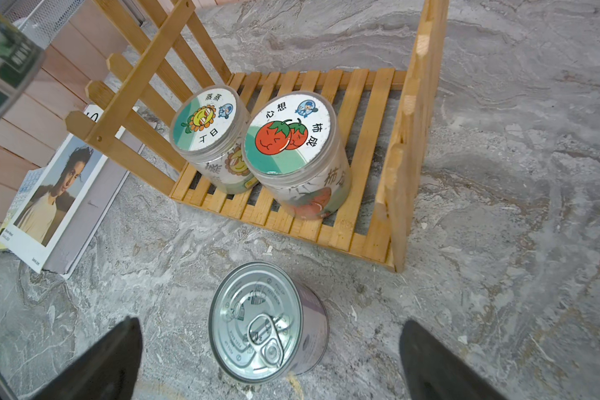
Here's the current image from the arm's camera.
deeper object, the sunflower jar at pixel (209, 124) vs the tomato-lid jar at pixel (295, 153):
The sunflower jar.
